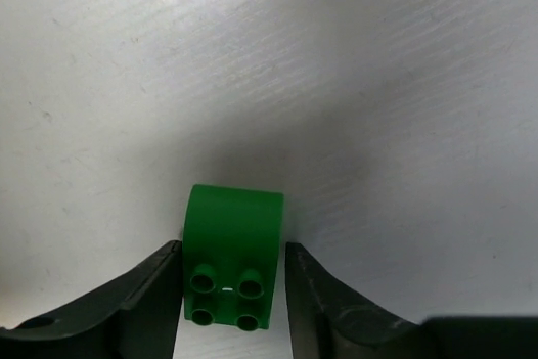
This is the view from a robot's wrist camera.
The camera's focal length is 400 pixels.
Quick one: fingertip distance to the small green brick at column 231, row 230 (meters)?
I estimate 0.023 m.
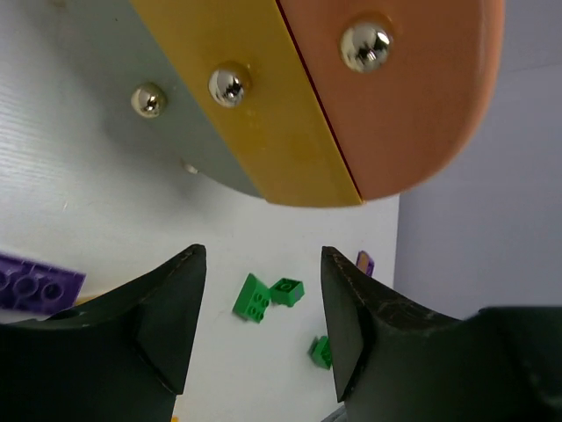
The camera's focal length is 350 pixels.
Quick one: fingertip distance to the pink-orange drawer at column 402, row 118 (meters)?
I estimate 0.094 m.
